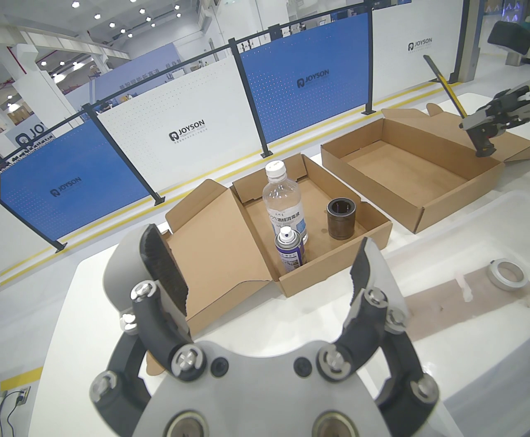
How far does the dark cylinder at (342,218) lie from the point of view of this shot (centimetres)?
35.1 centimetres, roughly.
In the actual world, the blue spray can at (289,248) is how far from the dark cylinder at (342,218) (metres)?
approx 0.121 metres
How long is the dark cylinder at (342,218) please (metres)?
I make the dark cylinder at (342,218) about 0.082 metres.
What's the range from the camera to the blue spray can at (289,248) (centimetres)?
30.4 centimetres, roughly.
